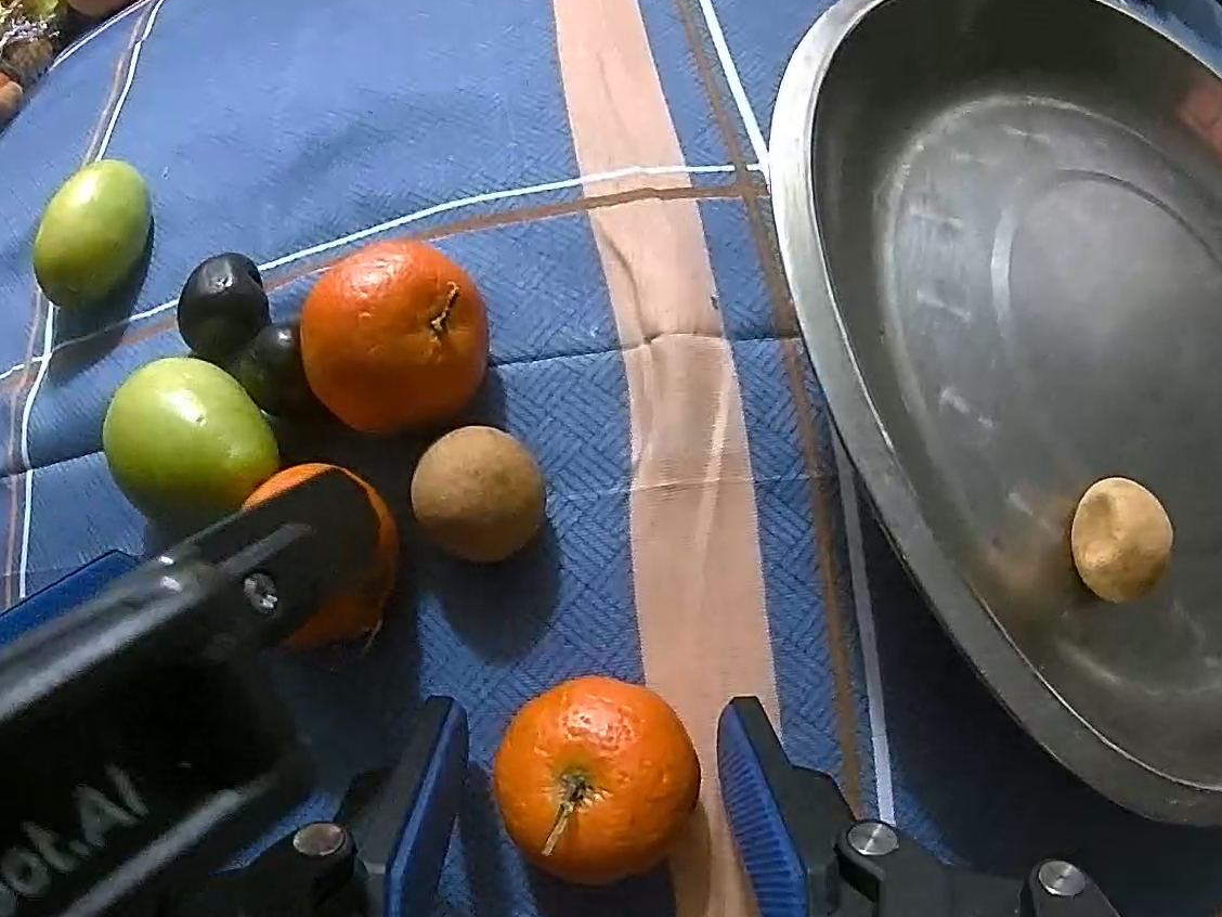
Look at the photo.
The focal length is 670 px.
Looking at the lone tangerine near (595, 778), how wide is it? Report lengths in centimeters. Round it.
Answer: 4 cm
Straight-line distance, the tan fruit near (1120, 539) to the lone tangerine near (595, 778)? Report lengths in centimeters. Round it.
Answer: 11 cm
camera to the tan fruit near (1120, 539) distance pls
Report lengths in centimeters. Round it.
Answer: 10 cm
